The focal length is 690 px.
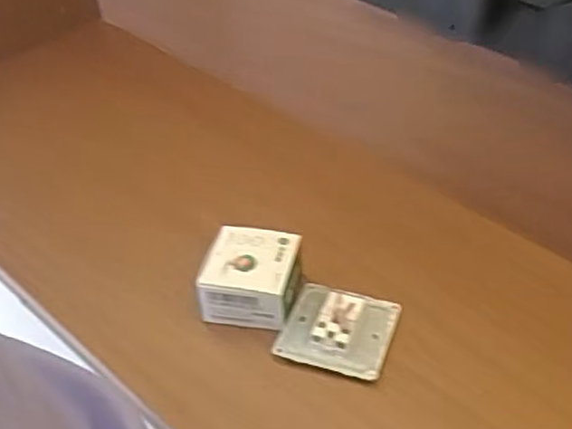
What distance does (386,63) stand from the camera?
0.634 m

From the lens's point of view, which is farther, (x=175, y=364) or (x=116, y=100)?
(x=116, y=100)

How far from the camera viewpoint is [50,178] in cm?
72.1

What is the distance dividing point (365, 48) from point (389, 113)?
7.0 cm

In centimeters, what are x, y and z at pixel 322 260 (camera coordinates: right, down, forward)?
(3.4, 4.3, 63.8)

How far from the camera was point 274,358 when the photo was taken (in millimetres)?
529

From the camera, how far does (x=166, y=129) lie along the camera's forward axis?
0.770 metres

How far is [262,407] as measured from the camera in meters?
0.504

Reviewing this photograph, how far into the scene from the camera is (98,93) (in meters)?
0.827

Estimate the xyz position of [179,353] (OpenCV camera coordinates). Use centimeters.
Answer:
(-8.2, 10.9, 54.8)

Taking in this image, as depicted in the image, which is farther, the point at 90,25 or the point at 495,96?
the point at 90,25

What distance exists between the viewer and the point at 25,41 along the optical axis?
910mm

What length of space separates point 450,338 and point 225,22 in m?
0.446

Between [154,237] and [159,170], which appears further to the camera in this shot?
[159,170]

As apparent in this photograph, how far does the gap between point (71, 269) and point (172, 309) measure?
0.106 meters

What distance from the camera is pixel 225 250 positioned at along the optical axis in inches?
22.13

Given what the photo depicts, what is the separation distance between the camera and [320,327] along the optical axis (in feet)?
1.724

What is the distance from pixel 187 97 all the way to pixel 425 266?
14.33 inches

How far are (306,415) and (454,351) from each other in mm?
130

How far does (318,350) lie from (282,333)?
35 mm

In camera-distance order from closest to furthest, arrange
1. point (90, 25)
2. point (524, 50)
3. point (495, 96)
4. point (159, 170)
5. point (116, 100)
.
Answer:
point (524, 50)
point (495, 96)
point (159, 170)
point (116, 100)
point (90, 25)

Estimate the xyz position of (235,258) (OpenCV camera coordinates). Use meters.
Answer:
(-0.039, 0.035, 0.551)

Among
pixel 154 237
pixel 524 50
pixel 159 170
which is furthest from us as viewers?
pixel 159 170
